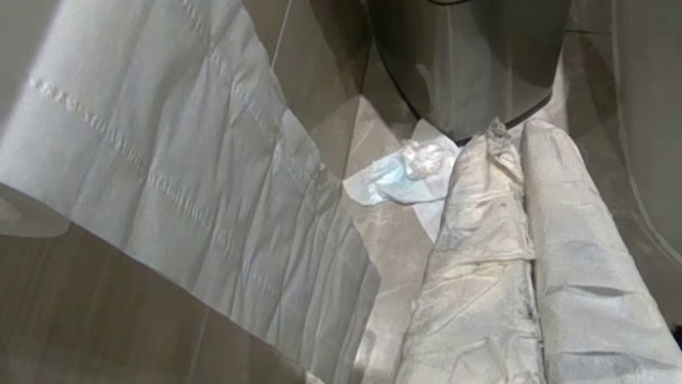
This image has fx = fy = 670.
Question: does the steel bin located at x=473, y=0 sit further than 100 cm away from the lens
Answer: no

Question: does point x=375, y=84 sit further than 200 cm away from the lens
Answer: no

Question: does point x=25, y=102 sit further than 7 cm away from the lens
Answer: yes

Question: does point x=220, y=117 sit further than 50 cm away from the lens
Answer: no

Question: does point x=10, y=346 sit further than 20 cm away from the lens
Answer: yes

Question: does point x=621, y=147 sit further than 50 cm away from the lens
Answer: yes

